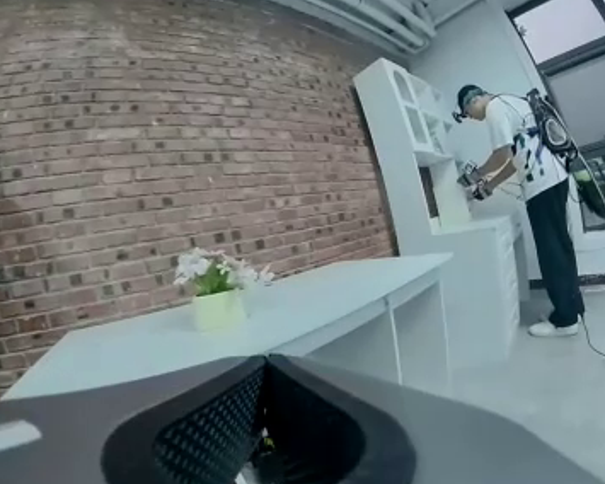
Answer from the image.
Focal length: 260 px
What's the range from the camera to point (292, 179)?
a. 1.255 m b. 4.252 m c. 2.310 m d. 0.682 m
a.
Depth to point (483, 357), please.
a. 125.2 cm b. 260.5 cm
a.
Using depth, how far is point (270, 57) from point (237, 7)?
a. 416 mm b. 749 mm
a.
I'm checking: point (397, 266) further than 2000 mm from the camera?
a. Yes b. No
b.
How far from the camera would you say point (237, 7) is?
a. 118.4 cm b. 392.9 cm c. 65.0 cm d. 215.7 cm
a.
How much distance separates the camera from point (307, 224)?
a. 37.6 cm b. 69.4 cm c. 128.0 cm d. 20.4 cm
c.
